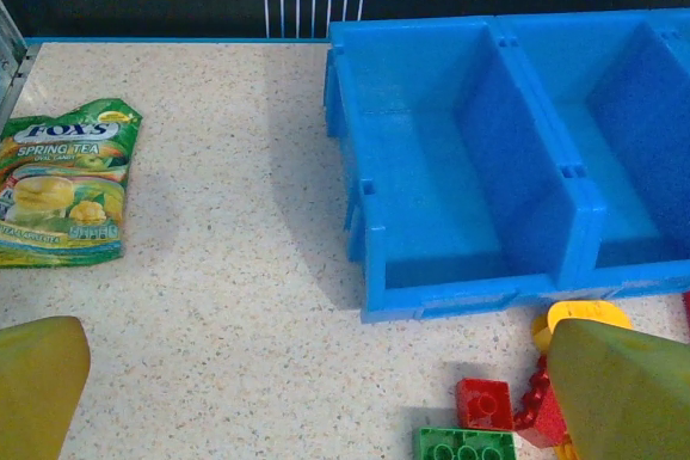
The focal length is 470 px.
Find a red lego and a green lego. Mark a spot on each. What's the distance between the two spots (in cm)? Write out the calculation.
Red lego: pixel (482, 399), depth ≈ 32.5 cm
Green lego: pixel (432, 442), depth ≈ 31.2 cm
Gap across the image ≈ 4.5 cm
Depth gap = 32.5 − 31.2 = 1.3 cm
Total distance = √(gap across the image² + depth gap²) = √(4.5² + 1.3²) = 4.7 cm
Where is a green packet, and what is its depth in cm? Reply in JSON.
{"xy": [48, 209], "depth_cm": 39.3}
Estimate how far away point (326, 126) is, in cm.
47.4
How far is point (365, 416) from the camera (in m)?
0.334
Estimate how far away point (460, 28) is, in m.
0.410
